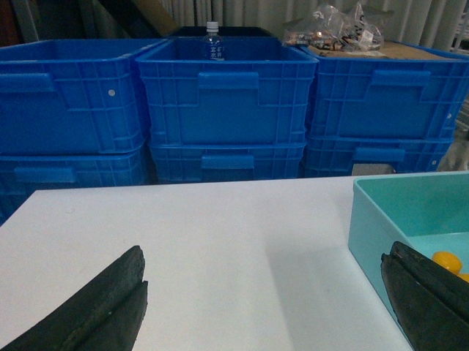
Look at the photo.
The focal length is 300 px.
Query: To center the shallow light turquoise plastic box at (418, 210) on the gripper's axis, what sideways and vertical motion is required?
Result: right 0.232 metres / down 0.163 metres
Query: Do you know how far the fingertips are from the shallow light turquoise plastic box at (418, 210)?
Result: 0.376 metres
